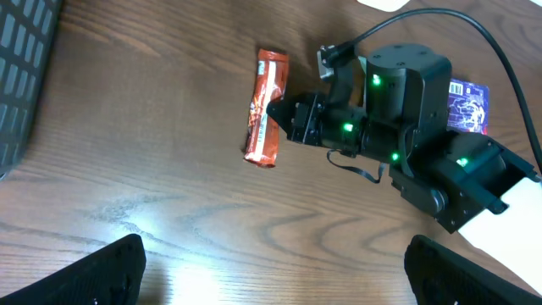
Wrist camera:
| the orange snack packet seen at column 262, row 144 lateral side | left |
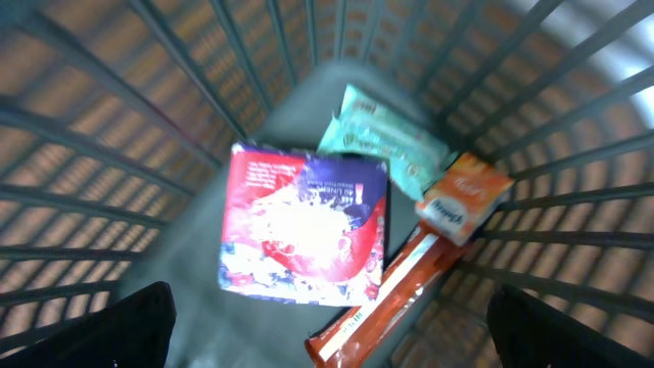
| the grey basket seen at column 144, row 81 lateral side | left |
